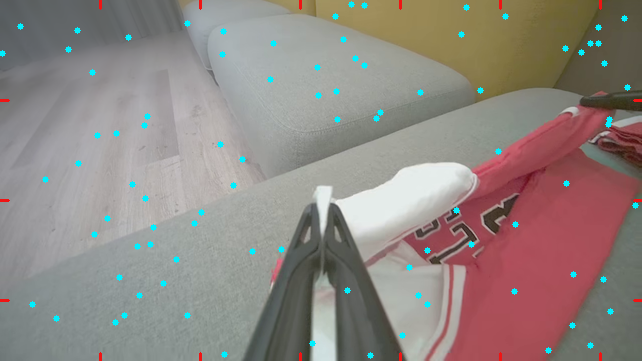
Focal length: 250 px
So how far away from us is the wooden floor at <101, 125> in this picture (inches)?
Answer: 48.2
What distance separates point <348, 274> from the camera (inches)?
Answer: 2.8
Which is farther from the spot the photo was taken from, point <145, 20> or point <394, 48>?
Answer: point <145, 20>
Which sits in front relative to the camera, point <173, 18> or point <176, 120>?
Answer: point <176, 120>
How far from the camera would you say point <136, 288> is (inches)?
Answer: 9.0
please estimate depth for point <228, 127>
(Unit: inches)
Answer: 45.1
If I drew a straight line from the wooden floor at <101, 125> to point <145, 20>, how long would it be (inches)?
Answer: 82.5
